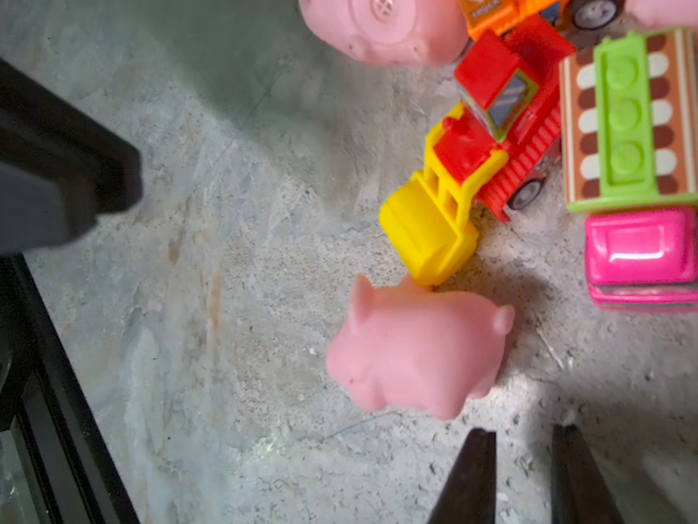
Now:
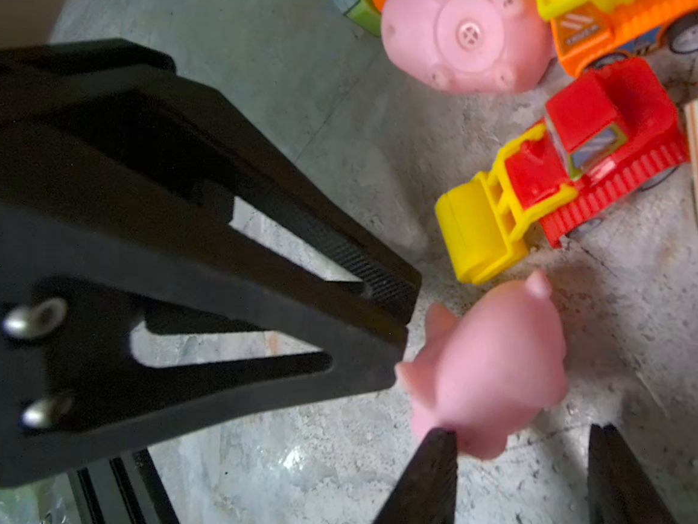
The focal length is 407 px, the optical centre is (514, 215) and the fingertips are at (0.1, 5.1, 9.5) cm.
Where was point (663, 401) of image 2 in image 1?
[559, 355]
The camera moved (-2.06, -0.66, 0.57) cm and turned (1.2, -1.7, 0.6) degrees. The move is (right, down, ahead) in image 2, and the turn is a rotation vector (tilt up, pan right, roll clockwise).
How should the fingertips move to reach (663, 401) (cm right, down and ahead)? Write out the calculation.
Match in image 1: (559, 355)
Lens distortion: small
With the camera's turn undone = (559, 355) rotated by (-1.2, 1.7, -0.6) degrees = (573, 365)
Parallax in x = 573 - 663 = -90 px
Pixels from centre = 573 - 514 = 59 px
Depth = (focal length × move right - pixels from centre × move ahead) / parallax = (407 × (-2.06) - 59 × 0.57) / (-90) = (-838.42 - 33.63) / (-90) = -872.05 / (-90) = 9.7 cm
Right of the camera ≈ 3.6 cm
Down from the camera ≈ 4.1 cm
From the fingertips = (right, down, depth) - fingertips = (3.6, 4.1, 9.7) - (0.1, 5.1, 9.5) = (3.5, -1.0, 0.2) cm
Would the fingertips close on that exact spot? maybe
